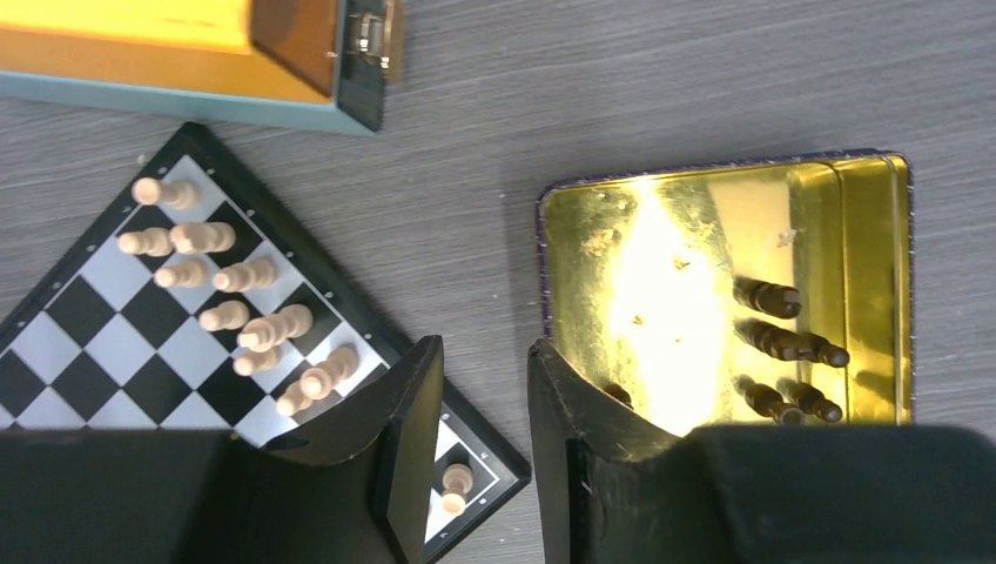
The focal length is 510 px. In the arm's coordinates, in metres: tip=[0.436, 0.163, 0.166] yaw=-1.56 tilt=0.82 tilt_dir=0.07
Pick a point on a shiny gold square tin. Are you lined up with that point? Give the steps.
Shiny gold square tin: at (652, 237)
Spot straight below the gripper: (501, 306)
Gap right in the picture: about 0.085 m
Gap up in the picture: about 0.039 m
Picture right, in the arm's axes = (cos(yaw), sin(yaw)) = (cos(-1.56), sin(-1.56)) = (0.011, -1.000)
Picture up, in the arm's axes = (-sin(yaw), cos(yaw)) = (1.000, 0.011)
Move = gap right * picture right + gap up * picture up = 0.085 * (0.011, -1.000) + 0.039 * (1.000, 0.011) = (0.040, -0.085) m
New position = tip + move = (0.436, 0.163) + (0.040, -0.085) = (0.476, 0.078) m
Length of the move = sqrt(0.040^2 + (-0.085)^2) = 0.094 m
Lined up (within 0.02 m)? 0.094 >= 0.02, so no
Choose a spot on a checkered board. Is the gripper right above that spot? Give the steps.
Checkered board: at (112, 361)
Spot straight below the gripper: (501, 306)
Gap right in the picture: about -0.228 m
Gap up in the picture: about -0.032 m
Picture right, in the arm's axes = (cos(yaw), sin(yaw)) = (cos(-1.56), sin(-1.56)) = (0.011, -1.000)
Picture up, in the arm's axes = (-sin(yaw), cos(yaw)) = (1.000, 0.011)
Move = gap right * picture right + gap up * picture up = -0.228 * (0.011, -1.000) + (-0.032) * (1.000, 0.011) = (-0.035, 0.228) m
New position = tip + move = (0.436, 0.163) + (-0.035, 0.228) = (0.401, 0.391) m
Length of the move = sqrt((-0.035)^2 + 0.228^2) = 0.231 m
Lined up (within 0.02 m)? 0.231 >= 0.02, so no
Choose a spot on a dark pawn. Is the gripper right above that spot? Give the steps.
Dark pawn: at (766, 400)
Spot straight below the gripper: (501, 306)
Gap right in the picture: about 0.150 m
Gap up in the picture: about -0.053 m
Picture right, in the arm's axes = (cos(yaw), sin(yaw)) = (cos(-1.56), sin(-1.56)) = (0.011, -1.000)
Picture up, in the arm's axes = (-sin(yaw), cos(yaw)) = (1.000, 0.011)
Move = gap right * picture right + gap up * picture up = 0.150 * (0.011, -1.000) + (-0.053) * (1.000, 0.011) = (-0.051, -0.151) m
New position = tip + move = (0.436, 0.163) + (-0.051, -0.151) = (0.385, 0.012) m
Length of the move = sqrt((-0.051)^2 + (-0.151)^2) = 0.159 m
Lined up (within 0.02 m)? 0.159 >= 0.02, so no
